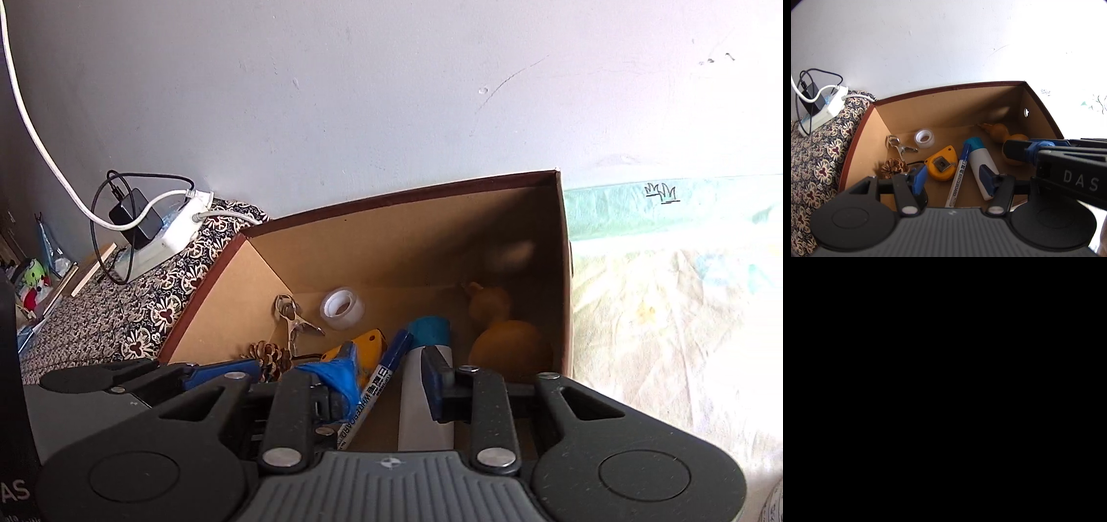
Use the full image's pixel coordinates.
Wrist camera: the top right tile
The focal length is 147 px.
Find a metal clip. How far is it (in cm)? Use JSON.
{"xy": [900, 145], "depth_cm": 31.3}
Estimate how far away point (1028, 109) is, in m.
0.27
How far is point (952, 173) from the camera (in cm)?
25.1
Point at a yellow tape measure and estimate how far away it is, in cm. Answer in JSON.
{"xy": [942, 163], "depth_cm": 26.1}
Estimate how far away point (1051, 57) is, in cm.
27.2
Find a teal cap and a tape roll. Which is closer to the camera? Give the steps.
Teal cap: pixel (975, 143), depth: about 28.1 cm
Tape roll: pixel (924, 137), depth: about 32.8 cm
Depths: 28.1 < 32.8
Closer to the camera: teal cap
